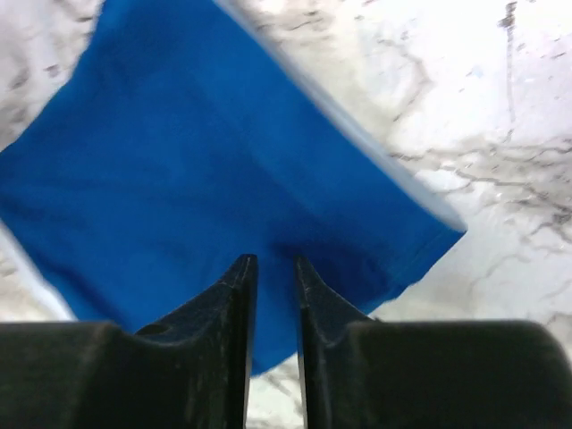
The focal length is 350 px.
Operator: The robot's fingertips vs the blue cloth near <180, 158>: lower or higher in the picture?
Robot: lower
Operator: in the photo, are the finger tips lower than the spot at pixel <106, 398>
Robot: no
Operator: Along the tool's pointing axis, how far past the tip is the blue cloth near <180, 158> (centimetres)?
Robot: 4.3
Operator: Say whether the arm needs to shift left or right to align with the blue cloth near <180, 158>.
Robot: left
